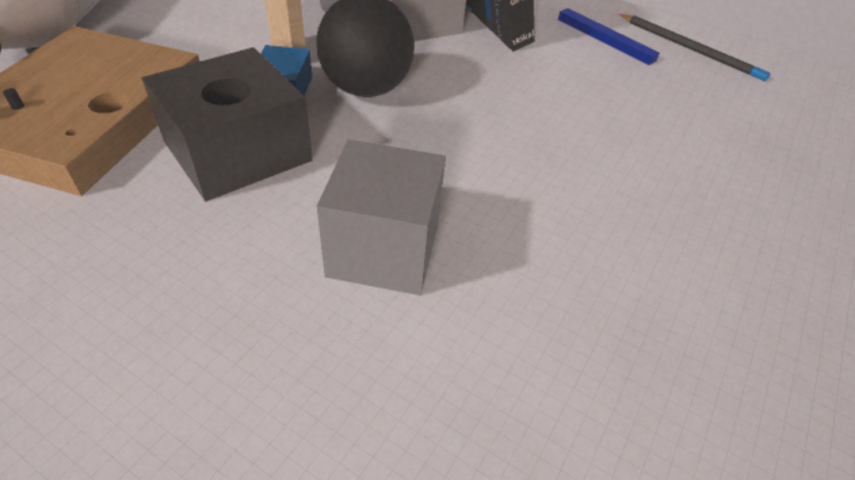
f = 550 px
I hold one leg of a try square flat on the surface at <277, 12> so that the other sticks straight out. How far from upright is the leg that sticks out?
about 90 deg
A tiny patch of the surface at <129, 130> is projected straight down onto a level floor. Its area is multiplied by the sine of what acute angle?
about 0 deg
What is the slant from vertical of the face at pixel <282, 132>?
about 0 deg
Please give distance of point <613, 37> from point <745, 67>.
about 0.105 m
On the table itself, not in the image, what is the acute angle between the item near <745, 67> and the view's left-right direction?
about 45 deg
